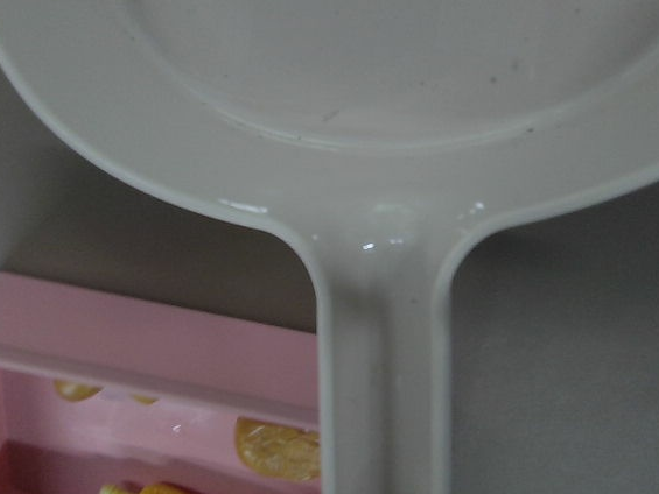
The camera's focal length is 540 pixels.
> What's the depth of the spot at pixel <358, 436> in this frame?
Its depth is about 13.5 cm.
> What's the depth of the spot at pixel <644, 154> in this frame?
Its depth is about 12.5 cm.
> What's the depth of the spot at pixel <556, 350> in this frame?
Its depth is about 37.5 cm.
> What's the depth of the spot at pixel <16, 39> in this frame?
Its depth is about 14.1 cm.
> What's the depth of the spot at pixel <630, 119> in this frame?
Its depth is about 14.0 cm.
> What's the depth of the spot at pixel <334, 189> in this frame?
Its depth is about 15.1 cm.
